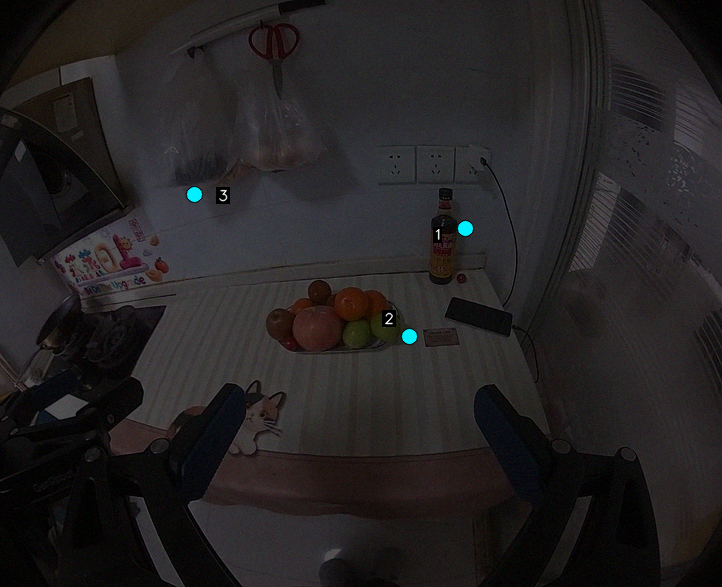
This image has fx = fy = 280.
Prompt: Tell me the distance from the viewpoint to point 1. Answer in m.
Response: 0.665

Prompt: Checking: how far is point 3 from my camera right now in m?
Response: 0.592

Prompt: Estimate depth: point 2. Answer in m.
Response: 0.594

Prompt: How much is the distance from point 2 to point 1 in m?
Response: 0.320

